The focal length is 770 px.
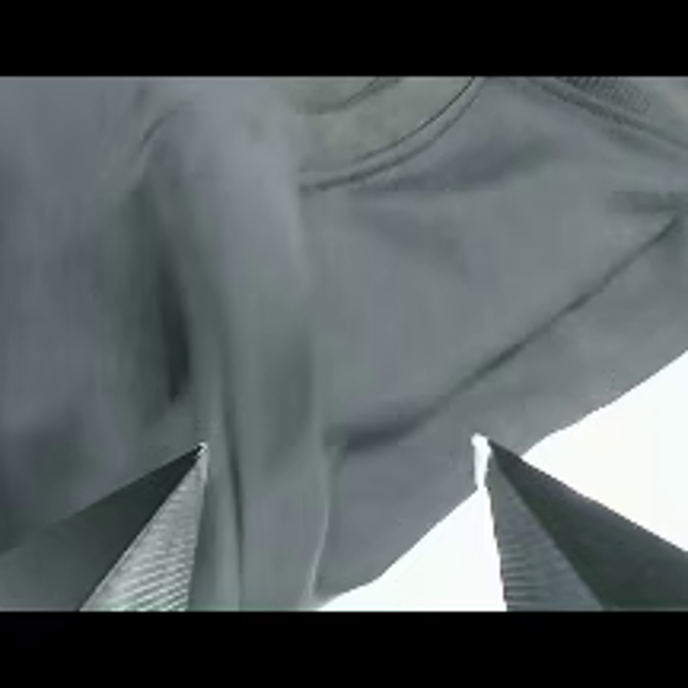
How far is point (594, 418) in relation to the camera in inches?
13.43

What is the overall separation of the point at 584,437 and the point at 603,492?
27mm

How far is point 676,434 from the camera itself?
0.353m

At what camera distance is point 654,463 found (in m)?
0.351

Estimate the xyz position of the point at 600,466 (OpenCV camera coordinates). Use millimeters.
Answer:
(115, 55, 344)

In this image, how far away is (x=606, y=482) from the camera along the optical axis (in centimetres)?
34.6

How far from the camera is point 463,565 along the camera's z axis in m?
0.329

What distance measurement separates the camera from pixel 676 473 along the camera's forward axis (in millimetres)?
354

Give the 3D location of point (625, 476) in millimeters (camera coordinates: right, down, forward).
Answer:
(127, 60, 348)

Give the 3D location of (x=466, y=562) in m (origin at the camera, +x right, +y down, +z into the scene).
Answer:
(0.053, 0.094, 0.329)

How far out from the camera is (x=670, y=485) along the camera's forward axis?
35.4 cm

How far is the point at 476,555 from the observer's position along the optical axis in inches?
12.98

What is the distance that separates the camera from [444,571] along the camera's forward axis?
12.89 inches
